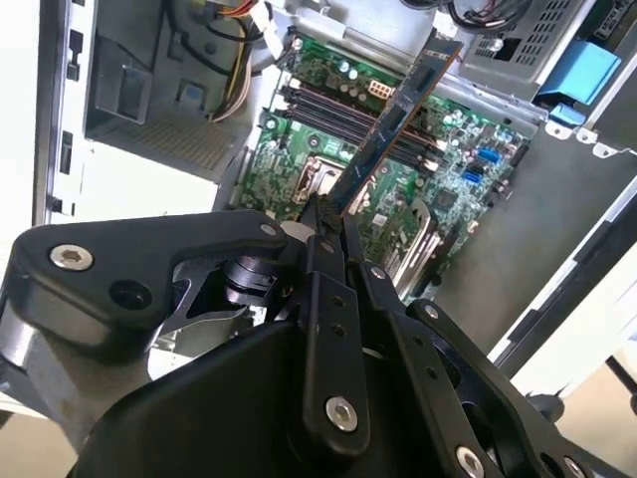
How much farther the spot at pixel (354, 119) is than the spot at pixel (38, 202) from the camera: 12.2 cm.
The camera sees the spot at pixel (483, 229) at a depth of 40.7 cm.
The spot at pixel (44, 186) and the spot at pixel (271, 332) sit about 22.0 cm from each other.
